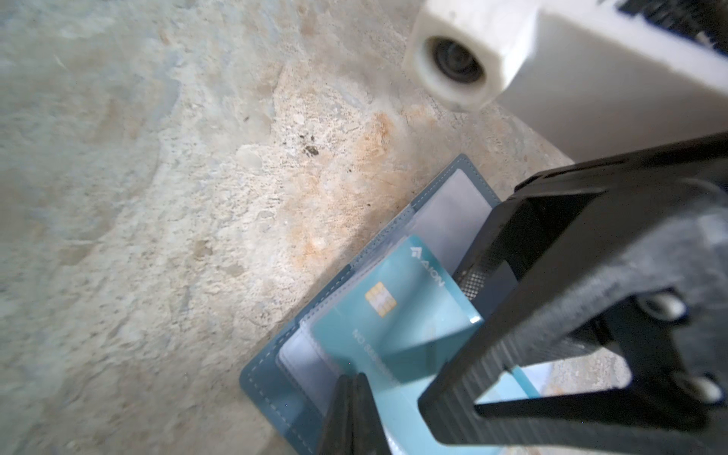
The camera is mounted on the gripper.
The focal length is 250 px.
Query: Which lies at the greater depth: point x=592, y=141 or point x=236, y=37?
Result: point x=236, y=37
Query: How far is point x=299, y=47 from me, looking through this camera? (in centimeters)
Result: approximately 12.6 centimetres
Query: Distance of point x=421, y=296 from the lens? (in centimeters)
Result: approximately 9.7 centimetres
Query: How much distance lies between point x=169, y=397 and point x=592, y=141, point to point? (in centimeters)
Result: approximately 16.4 centimetres
